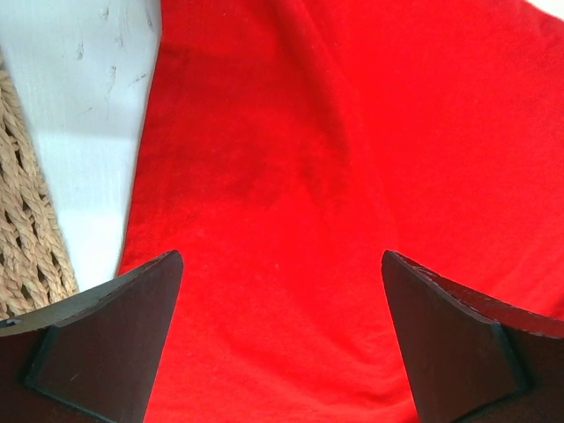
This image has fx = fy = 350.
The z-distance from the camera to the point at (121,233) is 0.21 m.
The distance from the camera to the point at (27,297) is 0.17 m.
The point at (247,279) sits 0.25 m from the camera.
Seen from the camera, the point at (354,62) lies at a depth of 0.20 m.
